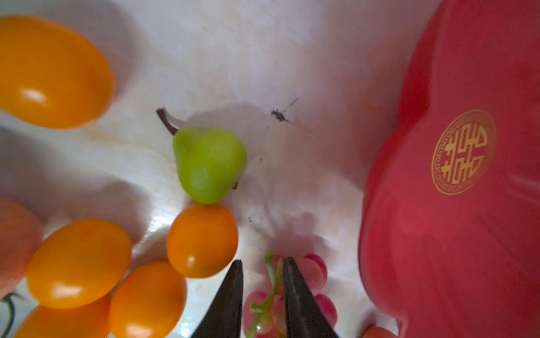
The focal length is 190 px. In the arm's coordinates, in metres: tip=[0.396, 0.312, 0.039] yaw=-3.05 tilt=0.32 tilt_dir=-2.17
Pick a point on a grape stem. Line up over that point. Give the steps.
Grape stem: pixel (272, 275)
Going straight down, the gripper lands at: (252, 238)
Gap right in the picture ≈ 0.010 m
Gap up in the picture ≈ -0.015 m
Picture right, in the arm's axes = (cos(yaw), sin(yaw)) = (cos(-3.05), sin(-3.05)) = (-0.996, -0.091)
Picture up, in the arm's axes = (-sin(yaw), cos(yaw)) = (0.091, -0.996)
Move = gap right × picture right + gap up × picture up = 0.010 × (-0.996, -0.091) + (-0.015) × (0.091, -0.996) = (-0.011, 0.014) m
New position = tip + move = (0.396, 0.312) + (-0.011, 0.014) = (0.385, 0.326) m
Length of the move = √((-0.011)² + 0.014²) = 0.018 m
Lined up already (within 0.02 m)? 0.018 < 0.02, so yes
